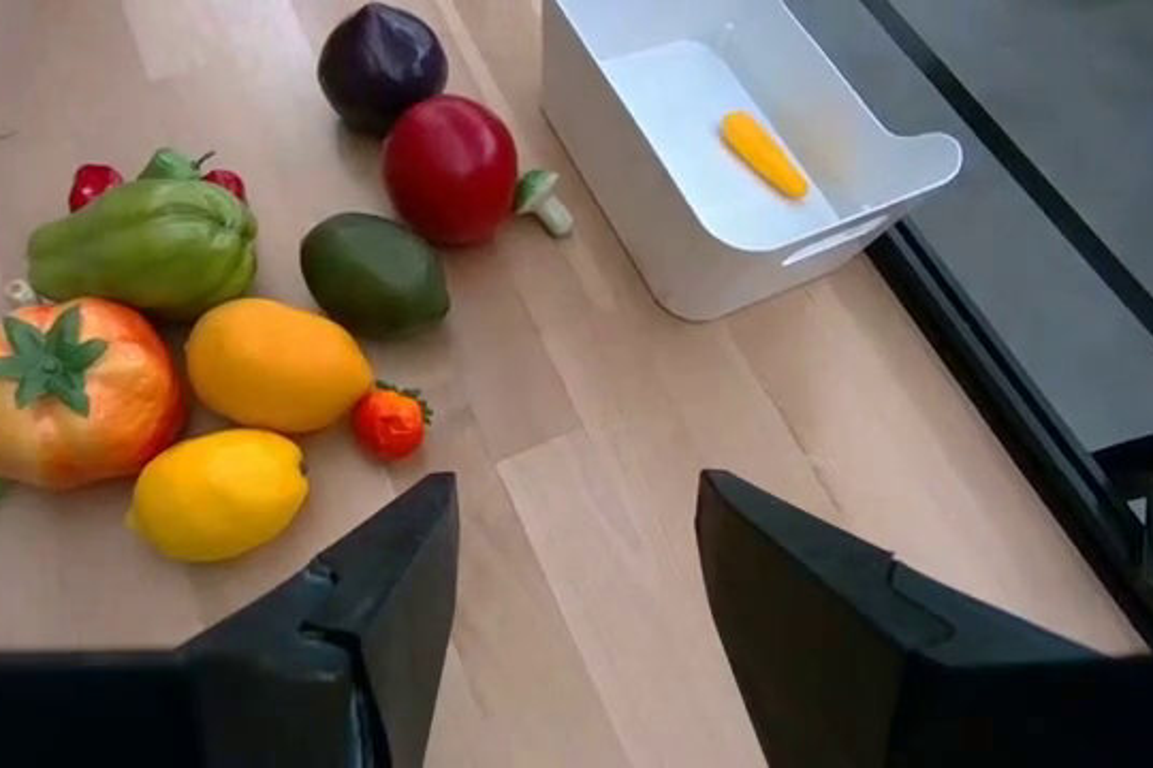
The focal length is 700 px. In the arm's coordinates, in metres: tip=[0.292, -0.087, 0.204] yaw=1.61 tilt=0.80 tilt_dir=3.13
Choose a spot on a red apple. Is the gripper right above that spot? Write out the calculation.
Red apple: pixel (451, 165)
Where the gripper would land: (512, 636)
Offset right in the image ~ -0.033 m
Offset up in the image ~ 0.202 m
Image right, in the arm's axes = (cos(yaw), sin(yaw)) = (cos(1.61), sin(1.61)) = (-0.039, 0.999)
Image up, in the arm's axes = (-sin(yaw), cos(yaw)) = (-0.999, -0.039)
Move = offset right * image right + offset up * image up = -0.033 * (-0.039, 0.999) + 0.202 * (-0.999, -0.039) = (-0.201, -0.041) m
New position = tip + move = (0.292, -0.087) + (-0.201, -0.041) = (0.091, -0.128) m
Distance to move = sqrt((-0.201)**2 + (-0.041)**2) = 0.205 m
Lined up (within 0.02 m)? 0.205 >= 0.02, so no
